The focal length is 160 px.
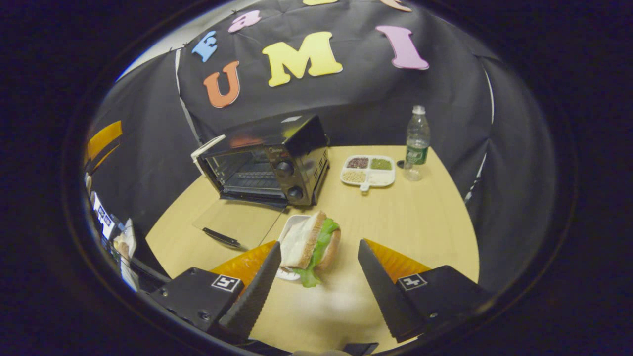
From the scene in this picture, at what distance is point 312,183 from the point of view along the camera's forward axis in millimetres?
370

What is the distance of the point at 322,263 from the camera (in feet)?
0.60

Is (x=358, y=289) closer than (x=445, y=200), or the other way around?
(x=358, y=289)

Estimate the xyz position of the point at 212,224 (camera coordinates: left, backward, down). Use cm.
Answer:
(32.5, -39.0, 15.3)

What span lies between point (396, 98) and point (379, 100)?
0.08 meters

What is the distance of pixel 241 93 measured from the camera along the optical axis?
24.35 inches

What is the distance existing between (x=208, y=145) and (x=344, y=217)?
0.72m

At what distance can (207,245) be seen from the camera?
0.33 meters

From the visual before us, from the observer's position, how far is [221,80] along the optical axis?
0.57m

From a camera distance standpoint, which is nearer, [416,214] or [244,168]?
[416,214]

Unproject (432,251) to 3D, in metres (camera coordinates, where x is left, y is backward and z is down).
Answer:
(-0.214, -0.204, 0.148)

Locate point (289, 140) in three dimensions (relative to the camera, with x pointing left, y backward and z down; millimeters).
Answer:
(53, -284, -86)

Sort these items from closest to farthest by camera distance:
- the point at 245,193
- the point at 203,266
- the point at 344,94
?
the point at 203,266 < the point at 245,193 < the point at 344,94

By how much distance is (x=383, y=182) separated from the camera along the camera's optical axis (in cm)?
38.4

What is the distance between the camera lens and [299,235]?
208 mm

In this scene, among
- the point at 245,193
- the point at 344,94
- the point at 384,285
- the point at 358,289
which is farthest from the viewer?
the point at 344,94

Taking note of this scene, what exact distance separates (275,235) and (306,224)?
5.91 inches

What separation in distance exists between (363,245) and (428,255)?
19.2 cm

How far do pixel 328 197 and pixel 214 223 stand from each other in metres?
0.36

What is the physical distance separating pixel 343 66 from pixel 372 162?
45.0cm

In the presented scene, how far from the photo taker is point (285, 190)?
1.161 ft

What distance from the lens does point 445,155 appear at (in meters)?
0.56
